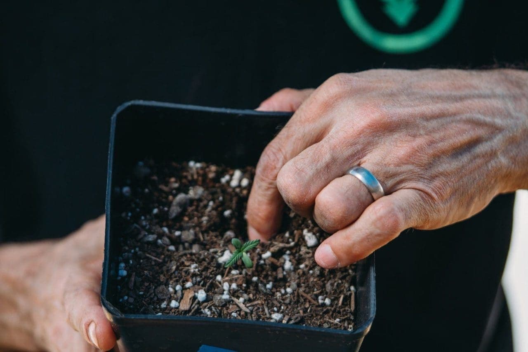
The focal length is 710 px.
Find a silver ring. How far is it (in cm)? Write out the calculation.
Position in the image: (368, 181)
Endpoints: (353, 167), (383, 195)
Size in pixels = √((383 - 353)² + (195 - 167)²) = 41 px
Actual size ≈ 1.7 cm
Distance from the camera = focal length · actual size / size in pixels = 710 · 1.7 / 41 = 29.4 cm
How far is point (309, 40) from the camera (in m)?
0.405
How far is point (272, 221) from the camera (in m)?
0.323
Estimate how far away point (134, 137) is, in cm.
34.6
